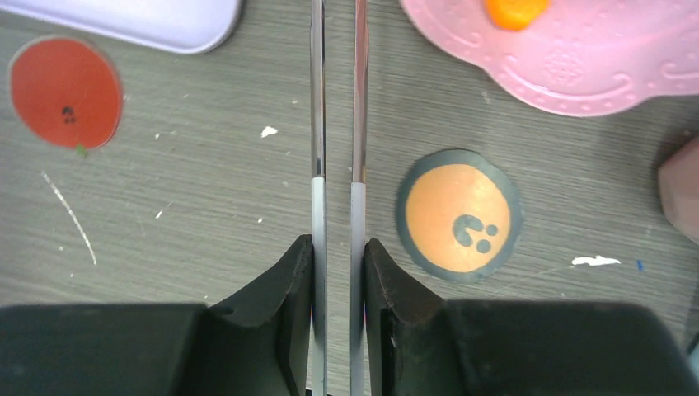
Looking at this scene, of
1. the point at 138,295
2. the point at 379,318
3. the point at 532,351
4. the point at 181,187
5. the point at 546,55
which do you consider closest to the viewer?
the point at 532,351

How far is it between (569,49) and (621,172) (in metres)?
0.083

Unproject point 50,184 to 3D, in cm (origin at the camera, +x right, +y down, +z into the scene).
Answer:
(-22.7, -1.4, 27.2)

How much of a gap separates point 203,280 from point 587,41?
0.299 meters

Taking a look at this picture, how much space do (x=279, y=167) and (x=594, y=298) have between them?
0.757 feet

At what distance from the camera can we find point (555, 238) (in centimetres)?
23.3

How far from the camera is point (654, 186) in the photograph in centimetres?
22.0

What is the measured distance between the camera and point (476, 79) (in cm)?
22.0

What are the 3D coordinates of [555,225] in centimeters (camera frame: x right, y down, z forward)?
(13.8, 1.5, 23.2)

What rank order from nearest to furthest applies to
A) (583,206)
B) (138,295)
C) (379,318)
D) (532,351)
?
(532,351) → (379,318) → (583,206) → (138,295)

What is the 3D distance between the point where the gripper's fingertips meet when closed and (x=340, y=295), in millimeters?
120

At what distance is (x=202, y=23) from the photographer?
0.231 metres

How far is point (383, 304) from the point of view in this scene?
0.079 meters

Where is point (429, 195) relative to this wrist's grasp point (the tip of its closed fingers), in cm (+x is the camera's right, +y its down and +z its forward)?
(5.9, -2.3, 8.8)

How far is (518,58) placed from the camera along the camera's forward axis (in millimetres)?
204

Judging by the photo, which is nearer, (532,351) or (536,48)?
(532,351)

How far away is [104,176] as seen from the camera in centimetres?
26.5

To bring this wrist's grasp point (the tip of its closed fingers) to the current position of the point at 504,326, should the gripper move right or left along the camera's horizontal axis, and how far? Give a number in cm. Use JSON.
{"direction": "right", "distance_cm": 1.8}

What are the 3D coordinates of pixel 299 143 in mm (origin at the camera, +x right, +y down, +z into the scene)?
(-31, -40, 242)

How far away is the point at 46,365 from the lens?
3.0 cm

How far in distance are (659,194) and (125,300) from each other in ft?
1.272

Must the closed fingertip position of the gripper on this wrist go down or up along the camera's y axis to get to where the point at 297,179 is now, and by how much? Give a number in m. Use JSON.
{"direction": "up", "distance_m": 0.034}

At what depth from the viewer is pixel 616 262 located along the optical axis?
0.231 meters

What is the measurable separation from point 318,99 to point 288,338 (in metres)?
0.179

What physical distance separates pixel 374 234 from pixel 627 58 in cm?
18.1

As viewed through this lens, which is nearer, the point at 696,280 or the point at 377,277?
the point at 377,277

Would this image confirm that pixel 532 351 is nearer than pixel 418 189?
Yes
